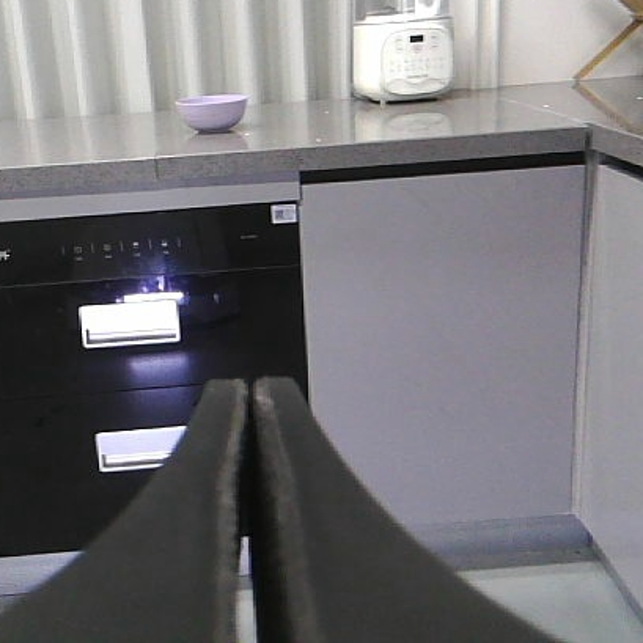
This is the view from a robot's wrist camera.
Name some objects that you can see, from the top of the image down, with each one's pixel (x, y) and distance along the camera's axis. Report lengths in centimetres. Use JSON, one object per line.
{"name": "lavender bowl", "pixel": [213, 112], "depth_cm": 137.3}
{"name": "gray cabinet", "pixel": [440, 312], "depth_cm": 131.1}

